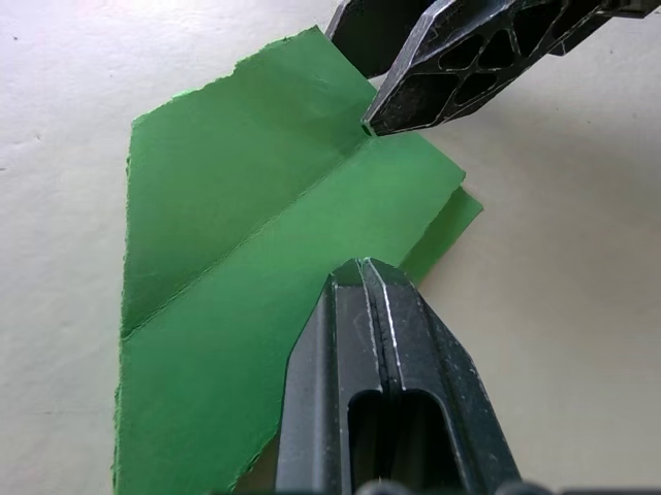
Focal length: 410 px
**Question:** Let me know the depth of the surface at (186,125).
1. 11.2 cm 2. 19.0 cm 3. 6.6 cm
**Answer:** 1

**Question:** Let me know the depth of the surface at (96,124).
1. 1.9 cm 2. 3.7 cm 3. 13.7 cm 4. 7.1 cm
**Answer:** 3

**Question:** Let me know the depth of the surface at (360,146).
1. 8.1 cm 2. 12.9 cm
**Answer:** 2

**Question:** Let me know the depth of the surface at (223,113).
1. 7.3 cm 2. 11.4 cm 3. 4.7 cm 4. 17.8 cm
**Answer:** 2

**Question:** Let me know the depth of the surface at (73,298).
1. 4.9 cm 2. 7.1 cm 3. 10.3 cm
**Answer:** 3

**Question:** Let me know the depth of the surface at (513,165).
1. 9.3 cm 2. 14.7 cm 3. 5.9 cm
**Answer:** 2

